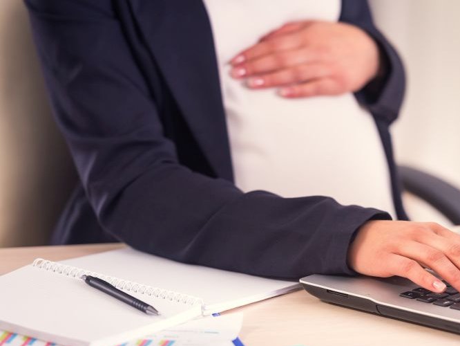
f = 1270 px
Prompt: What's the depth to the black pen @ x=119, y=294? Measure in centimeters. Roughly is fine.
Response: I'd say 139 cm.

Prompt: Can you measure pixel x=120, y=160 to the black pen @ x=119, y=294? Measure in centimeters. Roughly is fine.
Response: Roughly 35 cm in a straight line.

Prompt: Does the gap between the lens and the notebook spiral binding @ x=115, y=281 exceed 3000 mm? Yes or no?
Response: no

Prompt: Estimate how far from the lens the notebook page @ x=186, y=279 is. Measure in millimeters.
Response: 1525 mm or so.

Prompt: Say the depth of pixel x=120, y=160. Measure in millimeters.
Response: Approximately 1710 mm.

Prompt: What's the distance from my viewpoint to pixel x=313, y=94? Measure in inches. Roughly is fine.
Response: Roughly 76 in.

